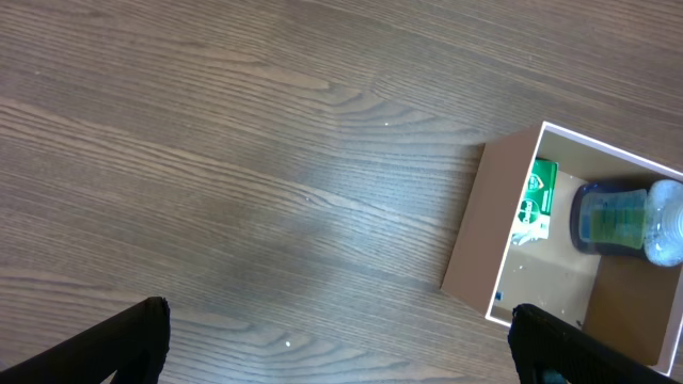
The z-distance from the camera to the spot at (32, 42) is 36.9 cm.
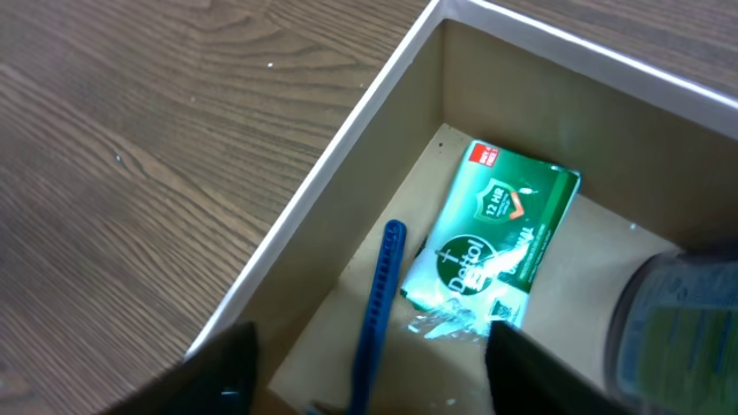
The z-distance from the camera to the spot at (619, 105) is 12.5 cm.
